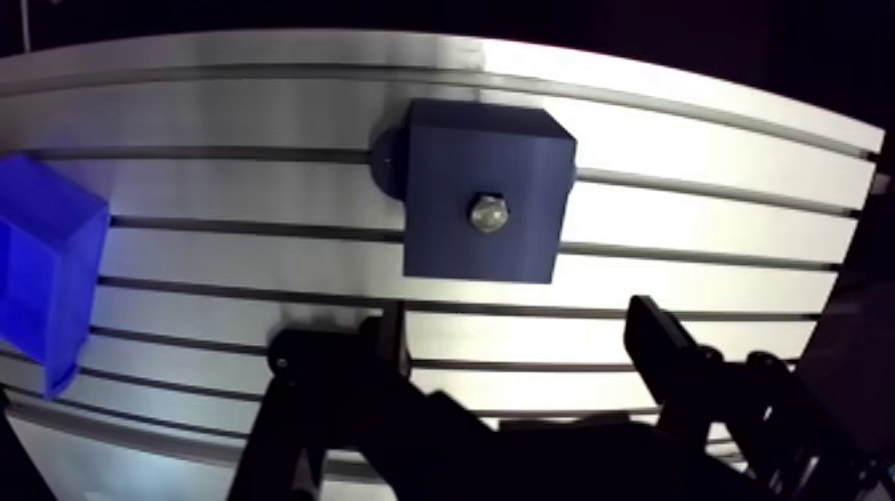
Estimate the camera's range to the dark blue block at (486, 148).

It's about 9 inches away.

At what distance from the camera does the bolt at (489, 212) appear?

Maybe 9 inches.

